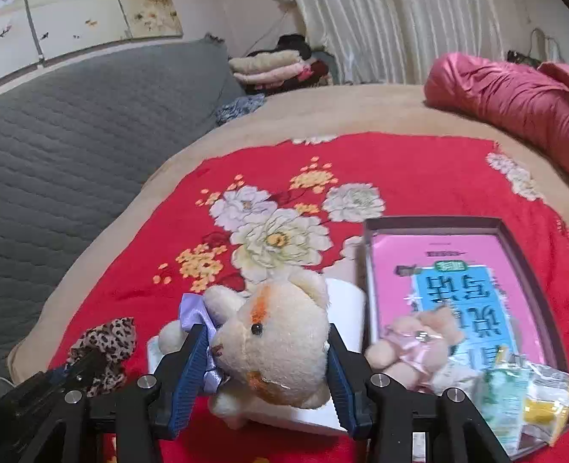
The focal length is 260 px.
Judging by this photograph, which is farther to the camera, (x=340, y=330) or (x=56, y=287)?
(x=56, y=287)

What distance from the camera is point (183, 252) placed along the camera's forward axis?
42.6 cm

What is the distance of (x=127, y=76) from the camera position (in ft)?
2.58

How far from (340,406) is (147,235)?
525 mm

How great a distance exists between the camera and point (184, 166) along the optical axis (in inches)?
31.58

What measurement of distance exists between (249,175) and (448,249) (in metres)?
0.45

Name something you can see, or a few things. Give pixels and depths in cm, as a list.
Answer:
- box (432, 222): 32.5 cm
- small pink bear (411, 349): 17.8 cm
- cream teddy bear (275, 341): 9.0 cm

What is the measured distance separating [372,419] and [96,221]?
0.82 m

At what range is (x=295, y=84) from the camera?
1677 mm

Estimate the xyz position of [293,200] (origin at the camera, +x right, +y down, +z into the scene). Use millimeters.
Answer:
(17, -58, 493)

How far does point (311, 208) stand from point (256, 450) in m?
0.38

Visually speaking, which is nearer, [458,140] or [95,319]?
[95,319]

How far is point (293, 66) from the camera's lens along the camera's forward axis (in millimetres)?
1603

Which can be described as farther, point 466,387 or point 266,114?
point 266,114

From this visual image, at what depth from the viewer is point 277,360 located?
87 mm

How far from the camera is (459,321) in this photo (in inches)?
8.84

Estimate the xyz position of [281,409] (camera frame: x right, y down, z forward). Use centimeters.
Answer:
(0.0, 11.7, 14.5)

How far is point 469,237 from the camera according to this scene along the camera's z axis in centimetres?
31.0
